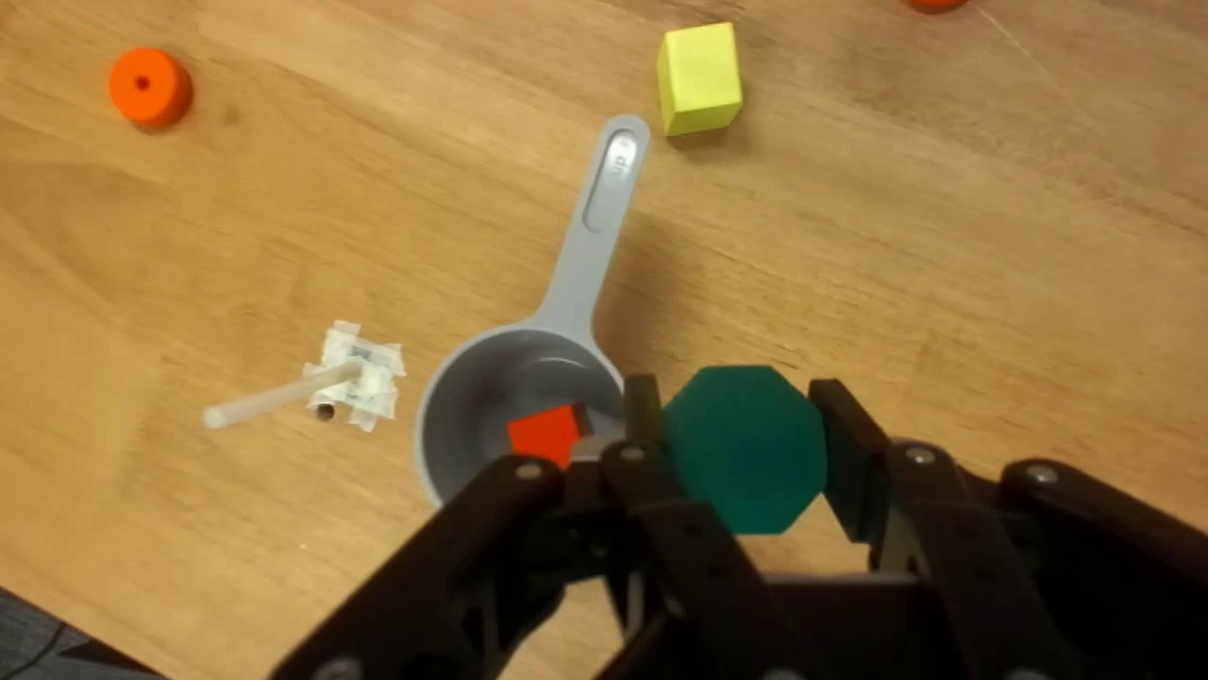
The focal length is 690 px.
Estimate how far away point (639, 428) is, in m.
0.139
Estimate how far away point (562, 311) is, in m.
0.257
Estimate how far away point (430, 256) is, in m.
0.325
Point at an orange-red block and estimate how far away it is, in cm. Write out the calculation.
Pixel: (546, 435)
Edges: (513, 449), (585, 431)
Apparent size = sqrt((585 - 513)^2 + (449 - 431)^2) = 74 px
True size ≈ 3.0 cm
Depth = focal length * true size / apparent size = 690 * 3.0 / 74 = 28.0 cm
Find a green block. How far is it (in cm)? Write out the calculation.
Pixel: (746, 448)
Edges: (684, 387), (810, 503)
Apparent size = sqrt((810 - 684)^2 + (503 - 387)^2) = 171 px
True size ≈ 3.8 cm
Depth = focal length * true size / apparent size = 690 * 3.8 / 171 = 15.3 cm
